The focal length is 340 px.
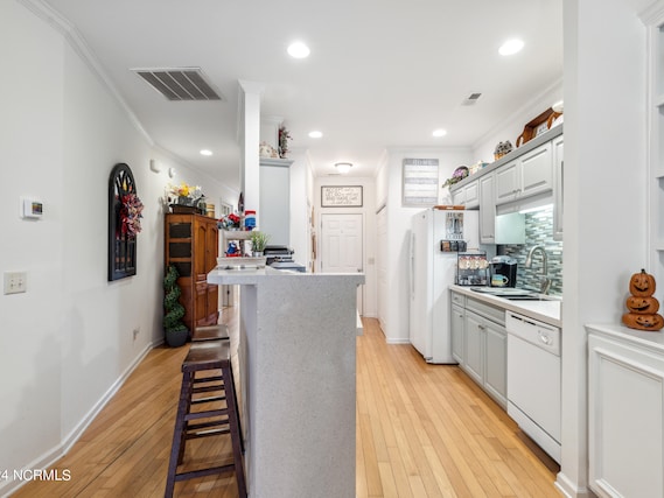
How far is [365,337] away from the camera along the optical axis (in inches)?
199

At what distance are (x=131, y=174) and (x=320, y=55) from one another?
95.3 inches

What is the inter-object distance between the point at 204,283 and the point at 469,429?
4.13 m

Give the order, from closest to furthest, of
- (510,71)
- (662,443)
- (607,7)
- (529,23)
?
(662,443) → (607,7) → (529,23) → (510,71)

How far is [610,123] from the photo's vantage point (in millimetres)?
1712

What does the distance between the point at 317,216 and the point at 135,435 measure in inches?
185

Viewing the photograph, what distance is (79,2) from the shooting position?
205 cm

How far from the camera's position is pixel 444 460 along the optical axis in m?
2.09

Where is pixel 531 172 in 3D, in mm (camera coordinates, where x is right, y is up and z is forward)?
(1680, 648, 2791)

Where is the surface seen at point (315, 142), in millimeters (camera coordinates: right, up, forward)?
(-217, 1450, 4604)

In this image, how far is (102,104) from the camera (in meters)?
2.92

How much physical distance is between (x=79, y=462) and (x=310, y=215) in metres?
4.35

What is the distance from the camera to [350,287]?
1397mm

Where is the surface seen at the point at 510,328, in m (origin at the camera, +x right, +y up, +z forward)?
(1.34, -0.59, 2.49)

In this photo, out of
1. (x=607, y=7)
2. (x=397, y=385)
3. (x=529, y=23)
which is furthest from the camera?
(x=397, y=385)

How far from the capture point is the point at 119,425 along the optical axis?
102 inches

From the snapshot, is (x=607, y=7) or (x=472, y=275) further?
(x=472, y=275)

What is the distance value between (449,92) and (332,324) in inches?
106

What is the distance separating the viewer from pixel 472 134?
4267mm

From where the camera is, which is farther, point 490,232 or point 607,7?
point 490,232

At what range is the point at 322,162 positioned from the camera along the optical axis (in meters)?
5.58

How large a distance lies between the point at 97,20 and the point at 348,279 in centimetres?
239

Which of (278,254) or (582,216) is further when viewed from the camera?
(278,254)
